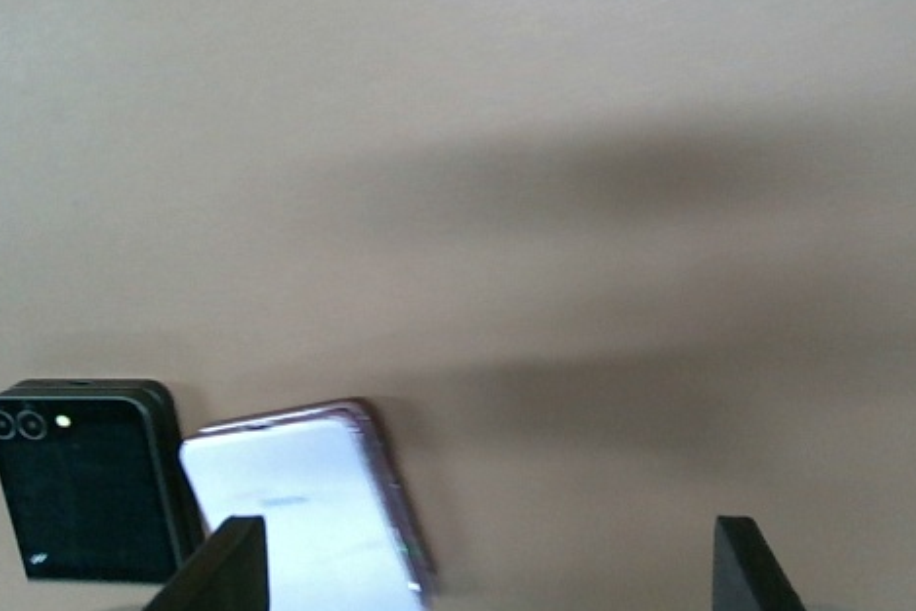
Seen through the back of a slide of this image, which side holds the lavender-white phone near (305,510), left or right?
right
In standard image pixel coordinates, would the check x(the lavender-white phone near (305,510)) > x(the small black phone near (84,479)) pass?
yes
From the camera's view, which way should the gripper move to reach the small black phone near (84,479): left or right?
left
